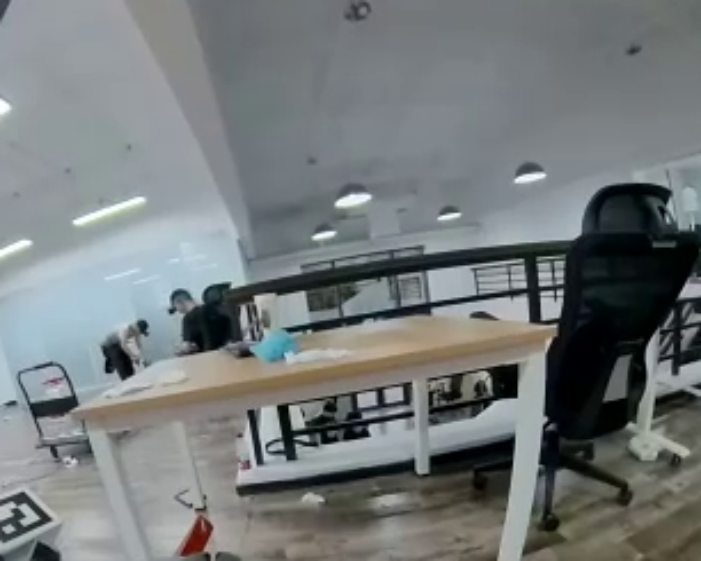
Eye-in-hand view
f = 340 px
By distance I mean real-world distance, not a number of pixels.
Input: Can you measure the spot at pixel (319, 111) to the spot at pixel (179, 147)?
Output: 2.12 m.
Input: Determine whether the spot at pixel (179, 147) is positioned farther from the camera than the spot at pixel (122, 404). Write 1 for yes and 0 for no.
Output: 1
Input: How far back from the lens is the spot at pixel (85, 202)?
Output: 4.90 m.
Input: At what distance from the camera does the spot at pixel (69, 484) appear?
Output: 1.46 m.
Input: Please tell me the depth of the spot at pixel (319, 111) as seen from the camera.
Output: 4.87 m.
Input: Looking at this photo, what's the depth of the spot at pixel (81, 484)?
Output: 1.46 m.
